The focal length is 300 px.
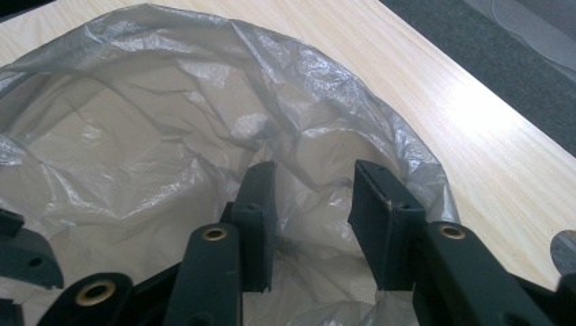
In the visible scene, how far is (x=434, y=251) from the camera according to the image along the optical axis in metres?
0.064

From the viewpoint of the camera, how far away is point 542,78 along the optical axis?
3.793 feet

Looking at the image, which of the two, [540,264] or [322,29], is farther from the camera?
[322,29]

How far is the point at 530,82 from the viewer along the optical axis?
1.146 meters

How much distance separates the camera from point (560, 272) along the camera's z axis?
247 millimetres

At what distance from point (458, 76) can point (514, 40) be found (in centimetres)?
125.8

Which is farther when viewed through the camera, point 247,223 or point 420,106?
point 420,106

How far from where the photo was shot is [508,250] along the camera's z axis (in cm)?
25.1

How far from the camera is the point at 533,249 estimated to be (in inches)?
9.90

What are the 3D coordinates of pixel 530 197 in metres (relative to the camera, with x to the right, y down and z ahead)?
(0.225, 0.032, 0.271)

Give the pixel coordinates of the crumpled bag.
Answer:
(136, 136)

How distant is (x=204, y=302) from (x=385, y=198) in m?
0.052

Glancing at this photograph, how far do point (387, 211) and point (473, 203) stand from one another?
23.9cm

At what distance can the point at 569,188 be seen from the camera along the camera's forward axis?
276mm

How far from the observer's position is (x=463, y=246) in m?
0.065

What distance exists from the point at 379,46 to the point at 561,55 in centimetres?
137.8

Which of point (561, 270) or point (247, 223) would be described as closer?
point (247, 223)

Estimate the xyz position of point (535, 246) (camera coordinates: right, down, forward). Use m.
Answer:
(0.214, 0.072, 0.253)
